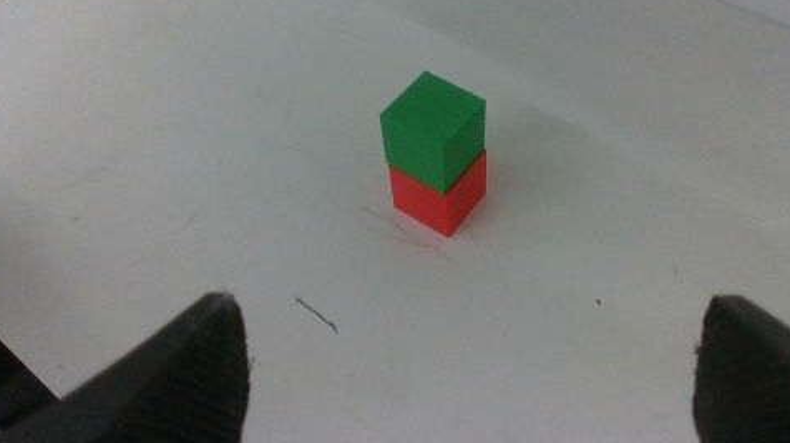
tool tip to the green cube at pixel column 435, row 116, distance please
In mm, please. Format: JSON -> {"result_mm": 365}
